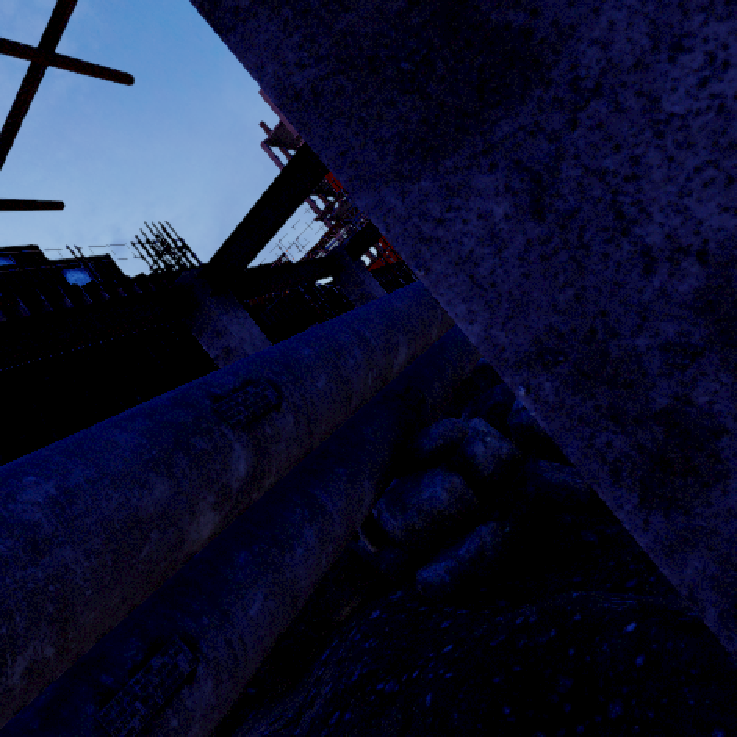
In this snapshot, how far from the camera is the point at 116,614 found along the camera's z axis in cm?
169

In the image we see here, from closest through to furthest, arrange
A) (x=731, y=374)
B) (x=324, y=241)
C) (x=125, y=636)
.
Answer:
1. (x=731, y=374)
2. (x=125, y=636)
3. (x=324, y=241)

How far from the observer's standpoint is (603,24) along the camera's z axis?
1.98ft

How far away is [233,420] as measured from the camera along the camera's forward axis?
7.39 feet

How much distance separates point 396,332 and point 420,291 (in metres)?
1.16

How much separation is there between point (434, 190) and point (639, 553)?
118 inches

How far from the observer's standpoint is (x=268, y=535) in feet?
9.19

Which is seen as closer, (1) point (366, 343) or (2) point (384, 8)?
(2) point (384, 8)

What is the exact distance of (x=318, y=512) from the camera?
3.13 m

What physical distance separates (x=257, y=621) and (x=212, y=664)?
300 mm

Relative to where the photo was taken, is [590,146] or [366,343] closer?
[590,146]

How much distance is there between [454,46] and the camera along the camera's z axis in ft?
2.21

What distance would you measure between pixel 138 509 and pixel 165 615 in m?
0.79

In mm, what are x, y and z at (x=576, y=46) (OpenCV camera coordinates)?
(267, -415, 620)

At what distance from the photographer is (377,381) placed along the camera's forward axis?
11.8 feet

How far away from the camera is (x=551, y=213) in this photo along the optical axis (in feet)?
2.27

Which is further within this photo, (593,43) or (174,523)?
(174,523)

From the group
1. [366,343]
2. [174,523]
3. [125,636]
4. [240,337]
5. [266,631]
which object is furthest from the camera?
[240,337]

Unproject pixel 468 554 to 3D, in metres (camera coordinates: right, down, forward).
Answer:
(0.69, 1.28, 3.56)

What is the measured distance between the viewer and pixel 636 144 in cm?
63

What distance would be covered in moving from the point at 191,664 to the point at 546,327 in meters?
2.15

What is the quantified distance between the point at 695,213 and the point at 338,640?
346 centimetres

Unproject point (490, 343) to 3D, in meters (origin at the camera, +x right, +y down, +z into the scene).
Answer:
(0.19, -0.04, 0.78)
